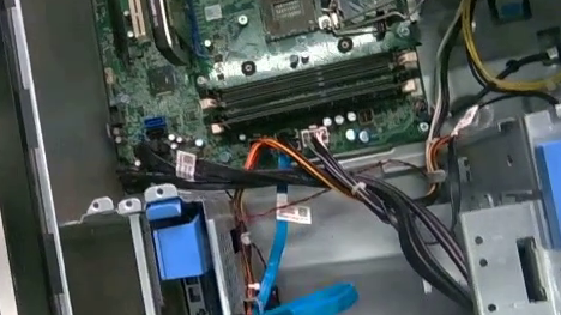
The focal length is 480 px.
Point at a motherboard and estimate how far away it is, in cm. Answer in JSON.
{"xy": [251, 22], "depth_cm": 37.7}
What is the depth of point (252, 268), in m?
0.32
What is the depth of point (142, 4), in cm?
38.3
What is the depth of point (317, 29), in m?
0.36
